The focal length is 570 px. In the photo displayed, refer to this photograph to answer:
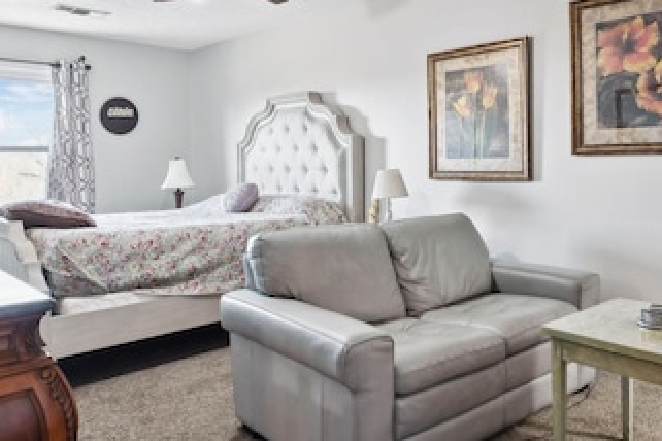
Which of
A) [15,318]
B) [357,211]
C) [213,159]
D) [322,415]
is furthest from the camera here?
[213,159]

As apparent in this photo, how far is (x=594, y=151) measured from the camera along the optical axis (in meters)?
3.02

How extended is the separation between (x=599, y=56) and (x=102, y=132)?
4.70m

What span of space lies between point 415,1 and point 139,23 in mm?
2545

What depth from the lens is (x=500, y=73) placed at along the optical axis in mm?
3429

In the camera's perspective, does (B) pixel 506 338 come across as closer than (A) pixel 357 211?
Yes

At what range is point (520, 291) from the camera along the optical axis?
2.99 m

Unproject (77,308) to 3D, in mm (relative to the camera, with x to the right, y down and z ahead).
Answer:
(-1403, 472, 3361)

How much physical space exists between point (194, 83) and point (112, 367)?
142 inches

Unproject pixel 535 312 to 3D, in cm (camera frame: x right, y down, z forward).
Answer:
(95, 41, 260)

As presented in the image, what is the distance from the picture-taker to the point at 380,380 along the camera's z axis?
1.97 m

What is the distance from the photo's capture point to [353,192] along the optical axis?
4.38 metres

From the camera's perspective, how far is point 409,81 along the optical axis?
4.02 meters

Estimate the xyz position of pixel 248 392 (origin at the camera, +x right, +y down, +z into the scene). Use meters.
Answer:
(-0.34, 0.72, 2.54)

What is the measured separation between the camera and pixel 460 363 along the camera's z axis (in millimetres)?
2190

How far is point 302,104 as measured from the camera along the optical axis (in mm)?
4779

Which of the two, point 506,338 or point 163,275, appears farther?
point 163,275

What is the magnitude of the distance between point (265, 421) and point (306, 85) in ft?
10.4

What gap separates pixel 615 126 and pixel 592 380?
4.38ft

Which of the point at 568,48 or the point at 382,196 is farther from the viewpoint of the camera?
the point at 382,196

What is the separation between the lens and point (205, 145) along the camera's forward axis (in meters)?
6.22

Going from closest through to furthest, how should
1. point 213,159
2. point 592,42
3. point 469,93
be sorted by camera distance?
point 592,42 → point 469,93 → point 213,159

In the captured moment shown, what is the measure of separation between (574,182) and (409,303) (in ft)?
4.05
